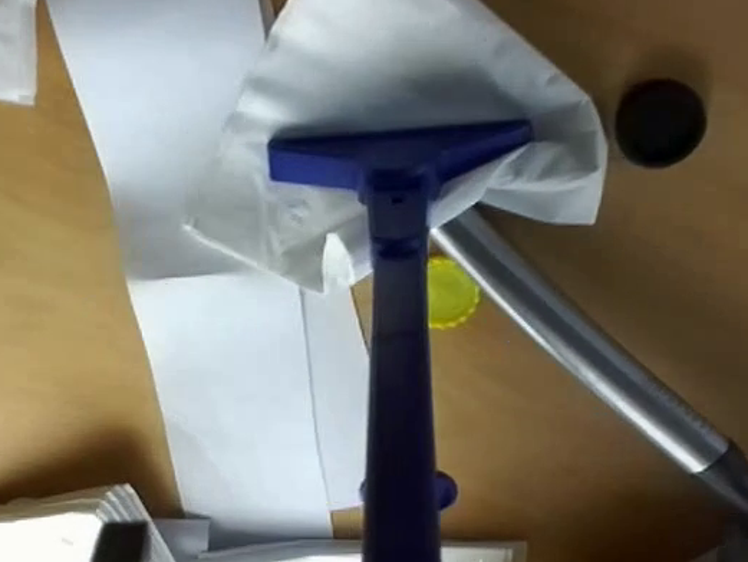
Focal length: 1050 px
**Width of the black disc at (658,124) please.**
3.2 centimeters

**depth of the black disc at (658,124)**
38.8 centimeters

